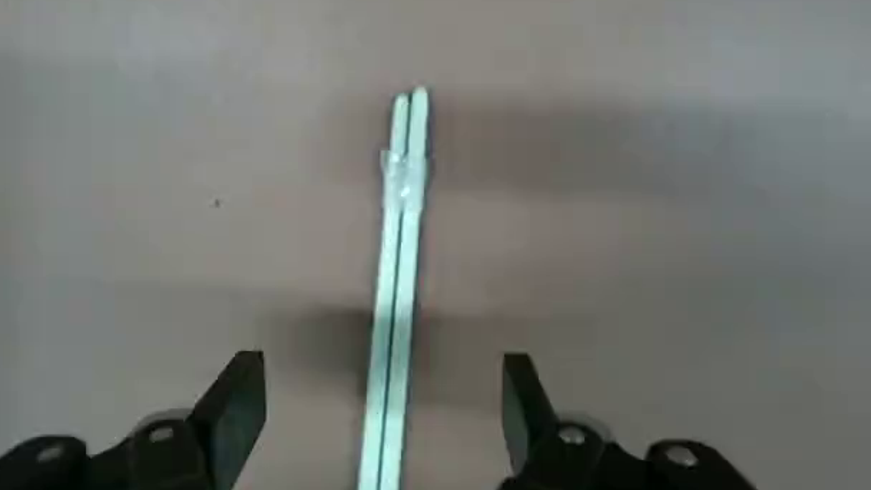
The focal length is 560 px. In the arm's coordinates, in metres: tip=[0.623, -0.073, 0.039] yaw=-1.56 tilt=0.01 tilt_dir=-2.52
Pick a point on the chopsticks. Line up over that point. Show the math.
Chopsticks: pixel (400, 287)
Going straight down, the gripper lands at: (392, 322)
Gap right in the picture ≈ 0.003 m
Gap up in the picture ≈ 0.013 m
Picture right, in the arm's axes = (cos(yaw), sin(yaw)) = (cos(-1.56), sin(-1.56)) = (0.011, -1.000)
Picture up, in the arm's axes = (-sin(yaw), cos(yaw)) = (1.000, 0.011)
Move = gap right · picture right + gap up · picture up = 0.003 · (0.011, -1.000) + 0.013 · (1.000, 0.011) = (0.013, -0.003) m
Goal = tip + move = (0.623, -0.073) + (0.013, -0.003) = (0.636, -0.076) m
Length of the move = √(0.013² + (-0.003)²) = 0.013 m
Already lined up (within 0.02 m)? 0.013 < 0.02, so yes
